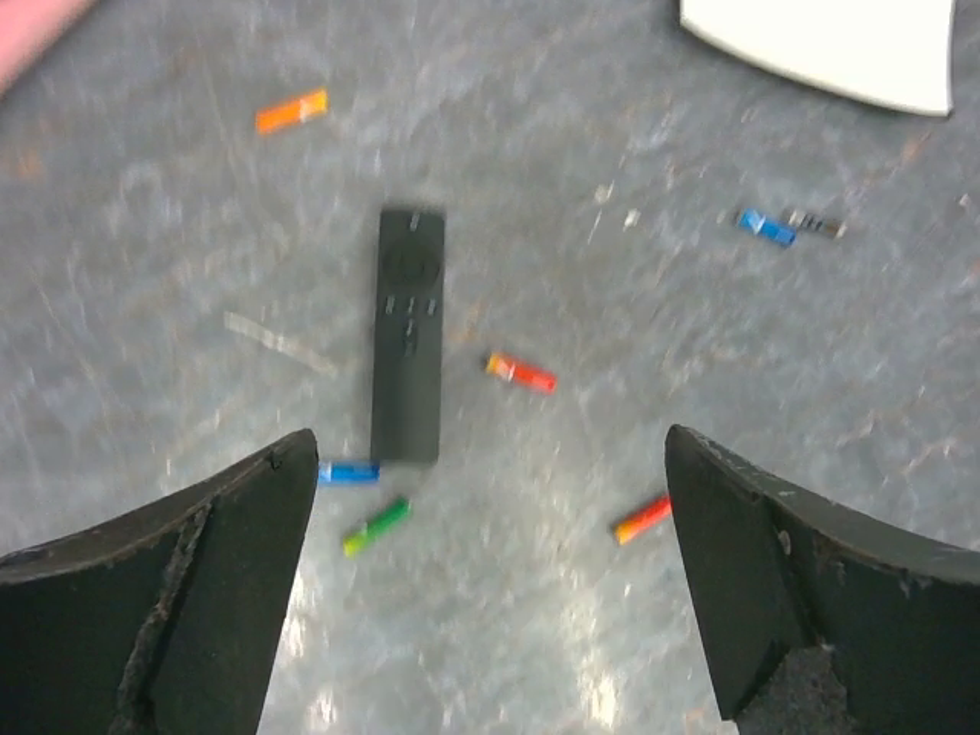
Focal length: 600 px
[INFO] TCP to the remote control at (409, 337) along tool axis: 15.6 cm
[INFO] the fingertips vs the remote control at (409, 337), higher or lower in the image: lower
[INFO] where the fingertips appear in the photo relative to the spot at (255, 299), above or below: below
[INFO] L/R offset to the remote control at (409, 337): left 4.8 cm
